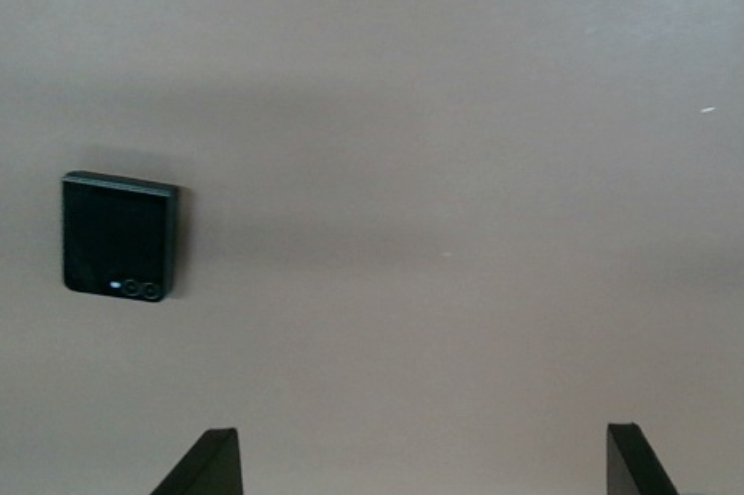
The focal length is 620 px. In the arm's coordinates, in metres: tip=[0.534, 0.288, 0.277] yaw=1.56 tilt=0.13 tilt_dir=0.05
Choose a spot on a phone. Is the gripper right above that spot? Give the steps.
Phone: pixel (121, 235)
Where the gripper would land: (442, 197)
Gap right in the picture ≈ -0.215 m
Gap up in the picture ≈ -0.016 m
Picture right, in the arm's axes = (cos(yaw), sin(yaw)) = (cos(1.56), sin(1.56)) = (0.011, 1.000)
Picture up, in the arm's axes = (-sin(yaw), cos(yaw)) = (-1.000, 0.011)
Move = gap right × picture right + gap up × picture up = -0.215 × (0.011, 1.000) + (-0.016) × (-1.000, 0.011) = (0.014, -0.215) m
Target = tip + move = (0.534, 0.288) + (0.014, -0.215) = (0.548, 0.073) m
Distance to move = √(0.014² + (-0.215)²) = 0.215 m
Lined up (within 0.02 m)? 0.215 ≥ 0.02, so no
